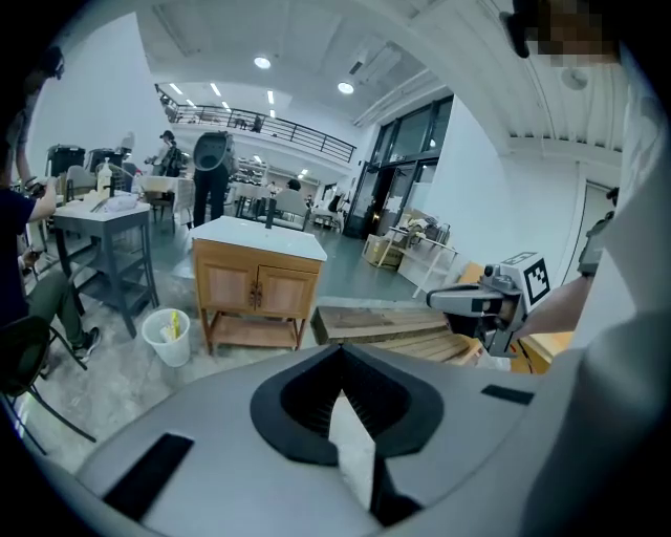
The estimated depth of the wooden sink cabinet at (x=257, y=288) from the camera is 0.702m.
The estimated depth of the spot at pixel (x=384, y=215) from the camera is 4.097m.
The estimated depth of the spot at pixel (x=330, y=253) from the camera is 2.639m.
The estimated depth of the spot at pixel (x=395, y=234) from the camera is 2.634m.
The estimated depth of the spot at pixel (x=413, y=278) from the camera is 2.463m.
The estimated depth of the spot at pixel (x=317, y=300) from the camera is 1.339m.
